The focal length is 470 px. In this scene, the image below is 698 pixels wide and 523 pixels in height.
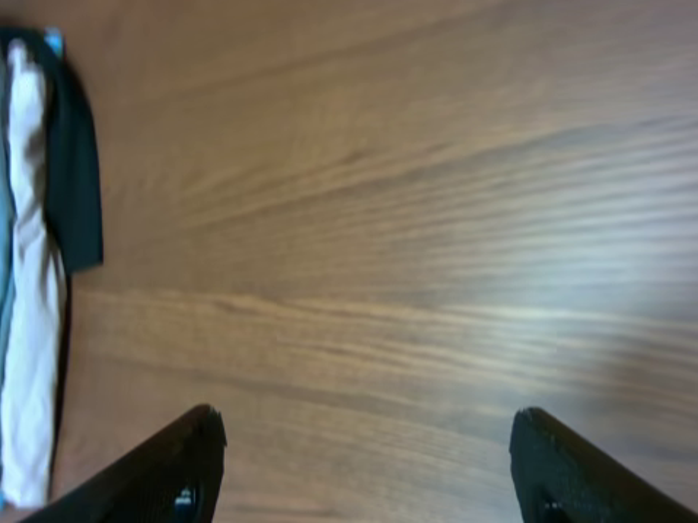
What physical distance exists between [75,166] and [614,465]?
616 mm

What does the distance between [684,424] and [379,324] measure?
201 millimetres

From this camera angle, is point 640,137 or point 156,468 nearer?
point 156,468

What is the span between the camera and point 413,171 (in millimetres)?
358

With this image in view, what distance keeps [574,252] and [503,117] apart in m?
0.106

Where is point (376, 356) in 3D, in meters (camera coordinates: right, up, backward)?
(0.021, -0.072, -0.362)

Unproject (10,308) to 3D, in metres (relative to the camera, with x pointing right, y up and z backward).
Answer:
(-0.391, -0.054, -0.557)

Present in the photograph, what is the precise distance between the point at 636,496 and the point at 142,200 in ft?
1.735

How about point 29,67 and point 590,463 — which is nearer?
point 590,463

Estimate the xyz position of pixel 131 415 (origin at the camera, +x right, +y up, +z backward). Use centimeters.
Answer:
(-22.4, -16.0, -49.5)

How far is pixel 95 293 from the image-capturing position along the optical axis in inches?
21.21

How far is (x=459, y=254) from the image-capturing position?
33.5 centimetres

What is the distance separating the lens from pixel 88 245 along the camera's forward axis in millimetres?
543

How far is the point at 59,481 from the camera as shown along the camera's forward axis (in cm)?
55.0

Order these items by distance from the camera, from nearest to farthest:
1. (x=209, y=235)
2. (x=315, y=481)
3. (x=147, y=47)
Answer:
(x=315, y=481)
(x=209, y=235)
(x=147, y=47)

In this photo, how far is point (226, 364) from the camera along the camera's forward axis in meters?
0.436

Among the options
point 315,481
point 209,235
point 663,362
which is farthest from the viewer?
point 209,235

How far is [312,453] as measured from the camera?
38.4 cm

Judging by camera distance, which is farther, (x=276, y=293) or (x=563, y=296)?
(x=276, y=293)

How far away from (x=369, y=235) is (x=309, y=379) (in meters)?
0.128

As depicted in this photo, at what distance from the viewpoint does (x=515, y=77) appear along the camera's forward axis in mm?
324

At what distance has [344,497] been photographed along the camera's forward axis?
36.7cm

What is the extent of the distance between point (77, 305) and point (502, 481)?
1.607ft
